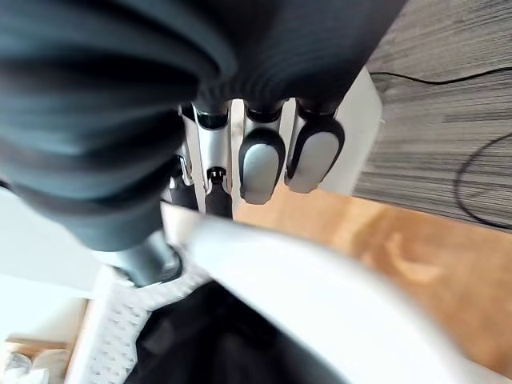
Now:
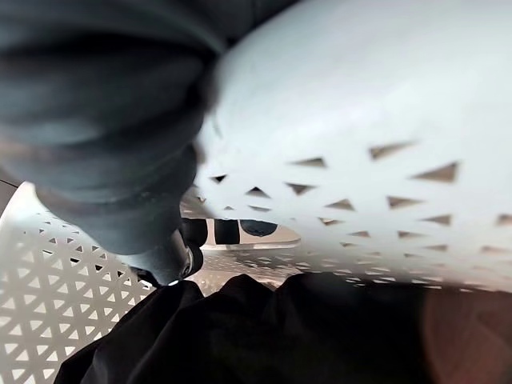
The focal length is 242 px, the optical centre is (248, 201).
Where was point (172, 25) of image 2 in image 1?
on the gripper
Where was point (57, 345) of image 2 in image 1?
out of view
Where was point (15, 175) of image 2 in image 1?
moved
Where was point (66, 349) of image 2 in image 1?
out of view
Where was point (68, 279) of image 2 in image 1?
out of view
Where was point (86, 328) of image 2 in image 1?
out of view
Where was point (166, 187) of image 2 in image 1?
on the gripper
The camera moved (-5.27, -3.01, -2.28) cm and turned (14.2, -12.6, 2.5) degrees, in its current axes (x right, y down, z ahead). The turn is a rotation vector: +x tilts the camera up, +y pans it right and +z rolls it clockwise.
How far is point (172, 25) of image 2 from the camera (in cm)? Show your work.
Same point in image 1: it moves with the camera, so can't triangulate
Depth by eye ≈ 3.9 cm
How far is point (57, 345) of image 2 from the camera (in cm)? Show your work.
Same point in image 1: out of view, so can't triangulate
Depth by eye ≈ 17.6 cm
